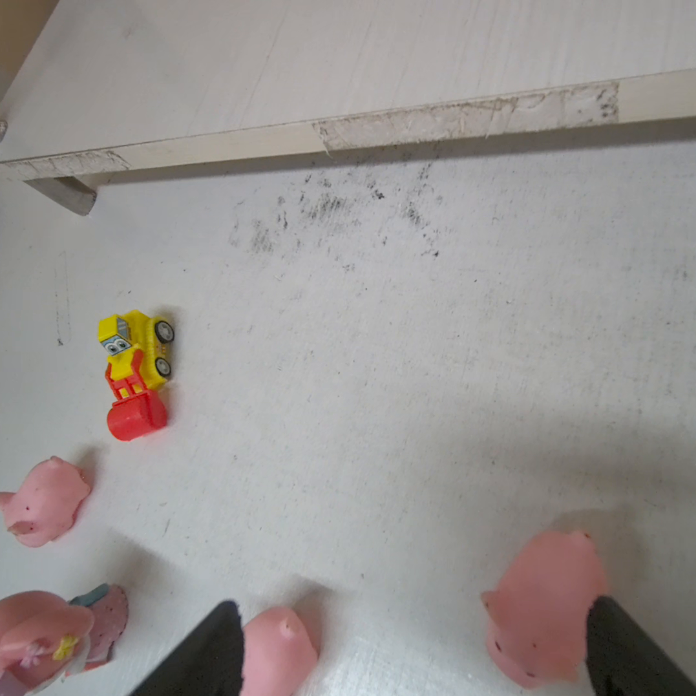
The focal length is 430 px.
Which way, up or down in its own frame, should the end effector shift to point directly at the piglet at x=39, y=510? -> down
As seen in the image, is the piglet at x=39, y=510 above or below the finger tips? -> above
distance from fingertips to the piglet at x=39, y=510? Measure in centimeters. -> 25
